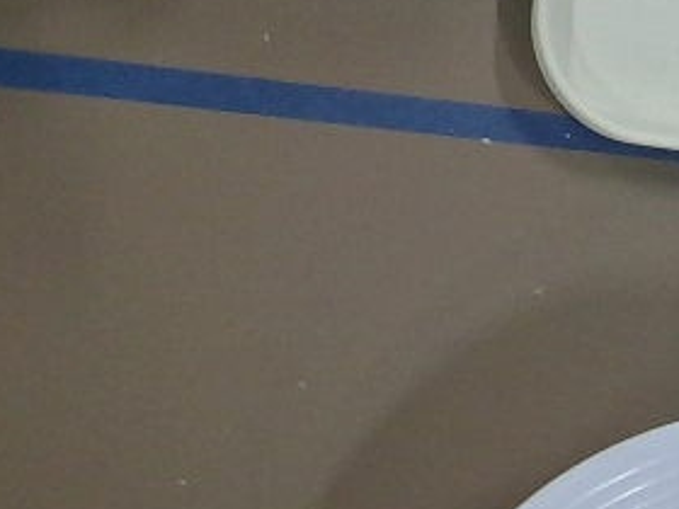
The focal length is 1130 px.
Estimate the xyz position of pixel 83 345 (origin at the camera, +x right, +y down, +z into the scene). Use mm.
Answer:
(-67, 24, 299)

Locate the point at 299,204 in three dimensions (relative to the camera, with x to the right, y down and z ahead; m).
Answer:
(-0.011, -0.014, 0.310)

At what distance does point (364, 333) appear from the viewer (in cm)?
31.3

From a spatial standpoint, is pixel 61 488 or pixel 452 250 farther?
pixel 452 250

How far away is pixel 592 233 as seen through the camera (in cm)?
32.6

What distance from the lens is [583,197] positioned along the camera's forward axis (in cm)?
32.5

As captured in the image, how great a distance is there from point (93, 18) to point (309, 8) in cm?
5.8

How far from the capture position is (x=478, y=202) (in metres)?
0.319

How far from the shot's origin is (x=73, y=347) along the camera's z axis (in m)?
0.299

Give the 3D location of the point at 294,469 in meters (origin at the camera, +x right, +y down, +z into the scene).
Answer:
(-0.012, 0.059, 0.308)

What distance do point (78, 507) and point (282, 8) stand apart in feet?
0.475

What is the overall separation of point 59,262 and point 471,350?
0.379 feet

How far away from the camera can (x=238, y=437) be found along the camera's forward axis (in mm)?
306

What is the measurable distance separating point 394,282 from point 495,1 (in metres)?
0.086

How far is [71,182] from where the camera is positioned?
0.299 metres

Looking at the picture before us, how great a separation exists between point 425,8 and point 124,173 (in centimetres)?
9.6

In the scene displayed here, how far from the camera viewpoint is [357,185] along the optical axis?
0.313 metres

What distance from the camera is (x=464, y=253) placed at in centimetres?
31.8

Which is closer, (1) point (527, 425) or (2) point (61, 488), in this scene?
(2) point (61, 488)

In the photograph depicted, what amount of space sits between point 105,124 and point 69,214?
1.01 inches

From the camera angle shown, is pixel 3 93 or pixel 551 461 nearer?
pixel 3 93
